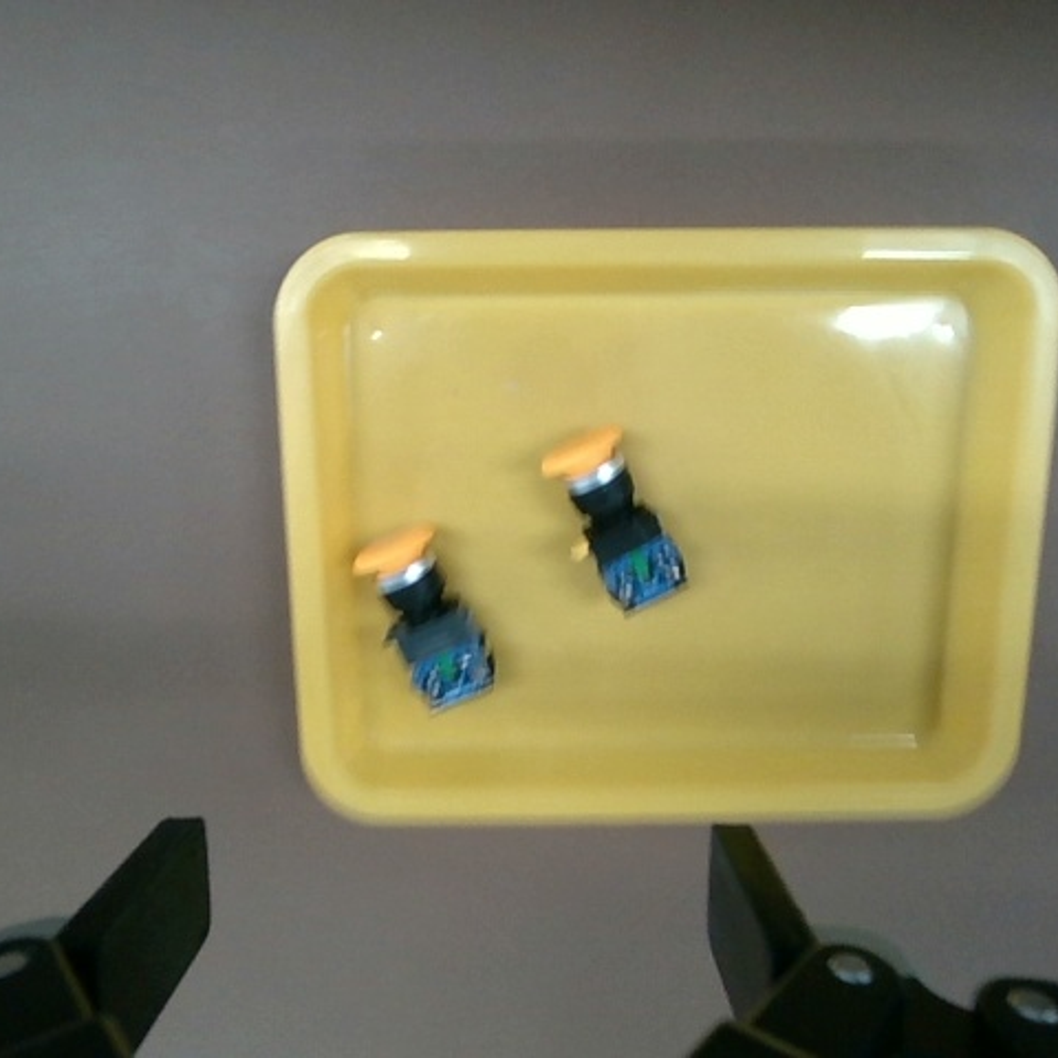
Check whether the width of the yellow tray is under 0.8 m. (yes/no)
yes

